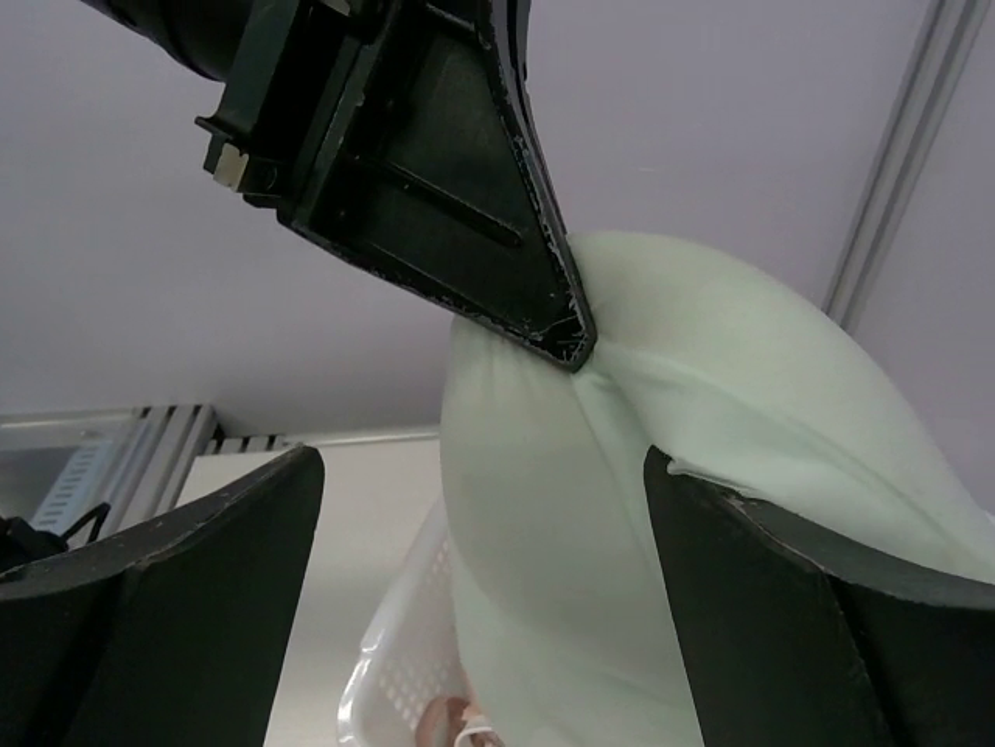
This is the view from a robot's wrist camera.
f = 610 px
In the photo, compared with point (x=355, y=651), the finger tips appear higher.
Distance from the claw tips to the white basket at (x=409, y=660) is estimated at 306 mm.
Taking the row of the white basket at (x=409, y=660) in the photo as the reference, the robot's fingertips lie above it.
